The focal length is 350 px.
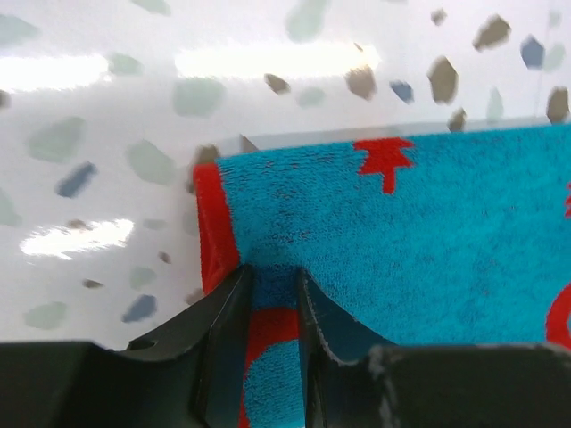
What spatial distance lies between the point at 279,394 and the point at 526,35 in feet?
0.655

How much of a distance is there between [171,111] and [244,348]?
9.2cm

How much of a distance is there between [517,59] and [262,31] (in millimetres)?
119

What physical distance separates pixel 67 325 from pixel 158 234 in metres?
0.052

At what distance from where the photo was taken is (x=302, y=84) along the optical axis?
0.449ft

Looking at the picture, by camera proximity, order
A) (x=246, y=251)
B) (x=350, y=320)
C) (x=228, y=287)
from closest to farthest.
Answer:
(x=350, y=320), (x=228, y=287), (x=246, y=251)

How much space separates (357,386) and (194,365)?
0.033m

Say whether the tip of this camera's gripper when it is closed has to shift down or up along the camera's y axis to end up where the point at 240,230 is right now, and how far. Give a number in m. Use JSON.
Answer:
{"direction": "up", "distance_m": 0.019}

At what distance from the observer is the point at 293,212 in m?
0.139

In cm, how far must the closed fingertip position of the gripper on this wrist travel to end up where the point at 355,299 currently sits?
4.1

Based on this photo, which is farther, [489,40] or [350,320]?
[489,40]

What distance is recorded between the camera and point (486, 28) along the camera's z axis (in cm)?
15.0

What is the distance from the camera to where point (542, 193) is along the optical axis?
16.9cm

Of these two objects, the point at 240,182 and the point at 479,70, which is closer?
the point at 240,182

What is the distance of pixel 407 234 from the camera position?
6.12 inches

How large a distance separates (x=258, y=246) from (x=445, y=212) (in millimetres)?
86

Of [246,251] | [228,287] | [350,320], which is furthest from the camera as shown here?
[246,251]

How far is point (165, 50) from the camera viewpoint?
121 mm

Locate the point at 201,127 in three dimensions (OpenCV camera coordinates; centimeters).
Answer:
(-3.4, -3.4, 13.2)

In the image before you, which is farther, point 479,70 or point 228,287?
point 479,70

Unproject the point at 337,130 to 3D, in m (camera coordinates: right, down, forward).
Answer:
(0.019, -0.036, 0.146)

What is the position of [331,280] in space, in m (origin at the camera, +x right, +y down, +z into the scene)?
(0.018, 0.028, 0.152)

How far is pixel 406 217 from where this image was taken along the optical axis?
0.152m

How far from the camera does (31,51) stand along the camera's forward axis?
0.111 metres

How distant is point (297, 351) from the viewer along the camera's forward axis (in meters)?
0.158

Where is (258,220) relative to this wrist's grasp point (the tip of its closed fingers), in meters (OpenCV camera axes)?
(-0.005, -0.023, -0.012)

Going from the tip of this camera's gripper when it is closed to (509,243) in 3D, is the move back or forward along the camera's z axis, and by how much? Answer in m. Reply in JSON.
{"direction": "forward", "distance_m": 0.024}
